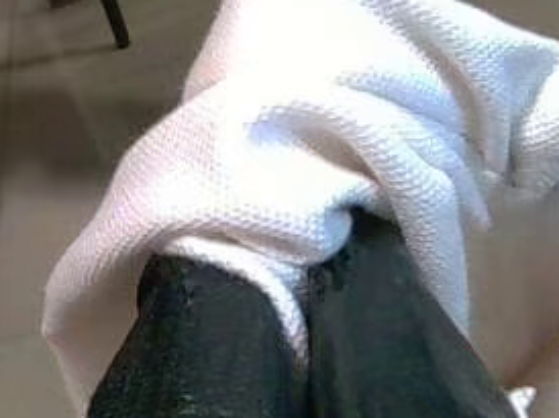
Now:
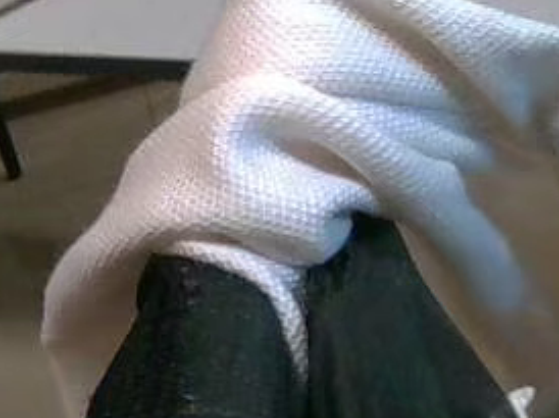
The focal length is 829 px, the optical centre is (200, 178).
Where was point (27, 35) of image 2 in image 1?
out of view
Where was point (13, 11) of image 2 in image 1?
out of view
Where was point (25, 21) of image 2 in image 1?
out of view
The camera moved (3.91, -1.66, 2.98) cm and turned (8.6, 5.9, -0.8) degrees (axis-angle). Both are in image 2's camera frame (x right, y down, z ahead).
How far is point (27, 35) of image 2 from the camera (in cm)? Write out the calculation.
Same point in image 1: out of view, so can't triangulate
Depth by eye ≈ 52.8 cm
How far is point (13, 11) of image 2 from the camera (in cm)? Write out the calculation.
Same point in image 1: out of view, so can't triangulate
Depth by eye ≈ 55.6 cm
